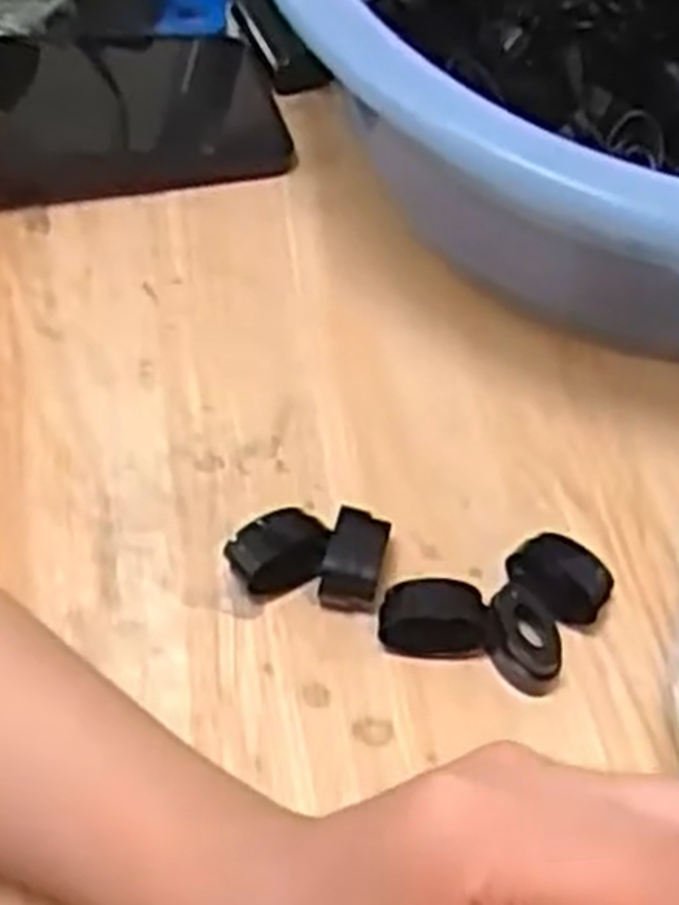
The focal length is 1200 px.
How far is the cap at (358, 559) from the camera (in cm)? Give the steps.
Opposite edges: (368, 512), (341, 613)
True size ≈ 3.4 cm
Size in pixels = √((368 - 341)² + (613 - 512)²) = 105 px
Depth = focal length × true size / size in pixels = 1200 × 3.4 / 105 = 38.9 cm
